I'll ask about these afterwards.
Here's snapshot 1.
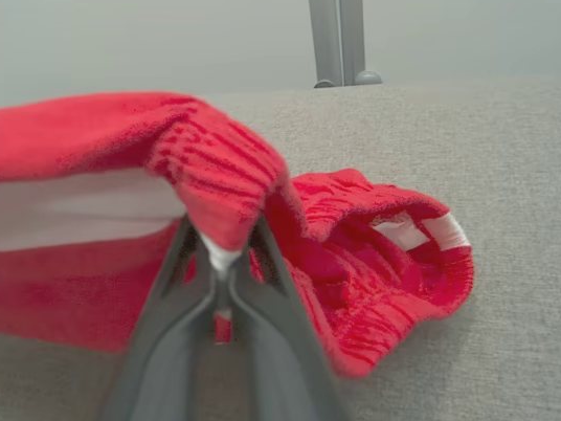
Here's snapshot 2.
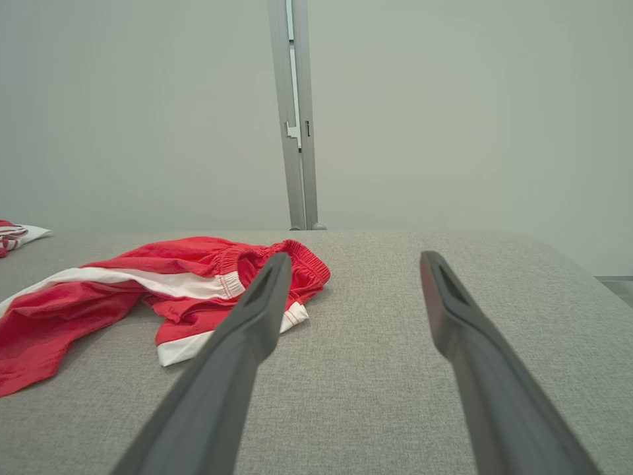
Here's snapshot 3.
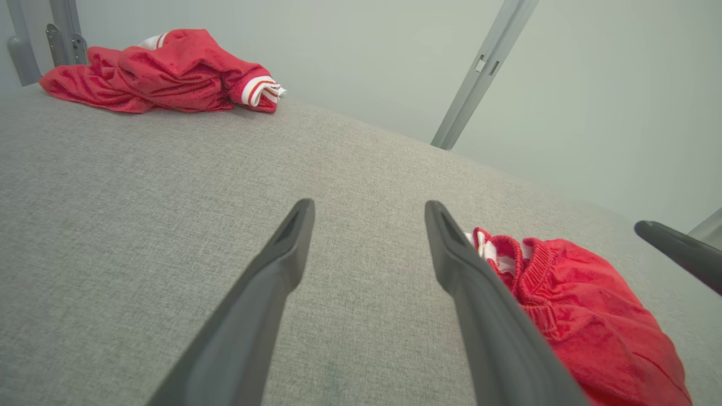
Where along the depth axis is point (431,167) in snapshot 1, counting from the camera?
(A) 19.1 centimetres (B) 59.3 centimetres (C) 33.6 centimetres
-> C
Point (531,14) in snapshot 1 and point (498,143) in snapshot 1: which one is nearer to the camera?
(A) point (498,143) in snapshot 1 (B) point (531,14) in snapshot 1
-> A
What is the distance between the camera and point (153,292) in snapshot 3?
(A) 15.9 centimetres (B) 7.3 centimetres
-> A
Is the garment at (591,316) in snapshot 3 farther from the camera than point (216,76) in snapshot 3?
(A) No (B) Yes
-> A
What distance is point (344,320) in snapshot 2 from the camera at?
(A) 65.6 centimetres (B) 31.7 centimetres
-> B
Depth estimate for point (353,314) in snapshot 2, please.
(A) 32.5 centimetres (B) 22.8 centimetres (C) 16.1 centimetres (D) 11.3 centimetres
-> A
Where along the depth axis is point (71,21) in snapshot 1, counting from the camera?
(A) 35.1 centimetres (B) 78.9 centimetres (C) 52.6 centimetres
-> B
